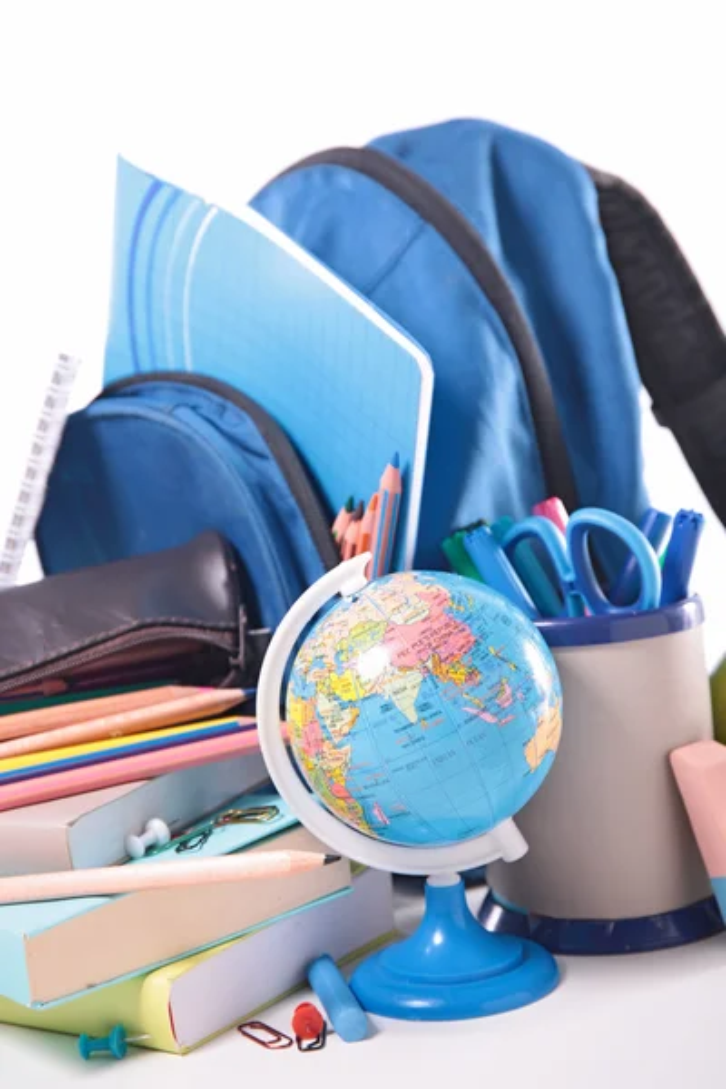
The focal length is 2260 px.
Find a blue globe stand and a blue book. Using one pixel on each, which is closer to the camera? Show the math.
Blue globe stand: at (452, 966), depth ~ 85.2 cm
Blue book: at (269, 338), depth ~ 106.3 cm
Compare the depths: 85.2 < 106.3
Closer: blue globe stand
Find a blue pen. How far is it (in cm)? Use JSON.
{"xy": [681, 556], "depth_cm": 90.0}
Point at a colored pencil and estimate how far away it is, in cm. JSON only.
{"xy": [387, 519], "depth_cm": 96.9}
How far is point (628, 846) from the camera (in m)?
0.891
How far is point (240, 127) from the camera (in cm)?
134.7
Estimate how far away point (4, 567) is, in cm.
114.6
